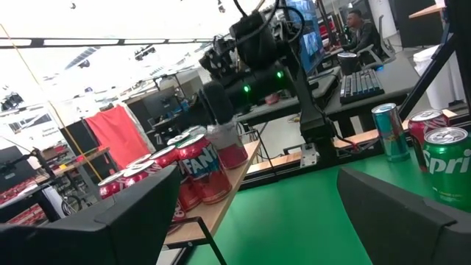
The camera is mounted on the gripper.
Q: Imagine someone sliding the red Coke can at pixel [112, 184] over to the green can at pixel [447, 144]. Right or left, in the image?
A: right
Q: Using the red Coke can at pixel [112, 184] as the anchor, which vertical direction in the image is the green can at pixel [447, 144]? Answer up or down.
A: up
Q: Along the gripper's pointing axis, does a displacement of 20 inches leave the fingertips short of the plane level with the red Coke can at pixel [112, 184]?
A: nope
